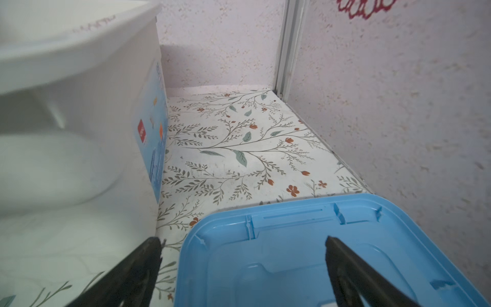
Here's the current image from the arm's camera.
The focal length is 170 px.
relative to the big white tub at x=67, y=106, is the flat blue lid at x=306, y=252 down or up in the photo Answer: Down.
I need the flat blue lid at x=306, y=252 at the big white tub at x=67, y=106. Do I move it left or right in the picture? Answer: Left.
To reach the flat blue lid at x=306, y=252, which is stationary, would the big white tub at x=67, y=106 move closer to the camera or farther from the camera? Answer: Farther.
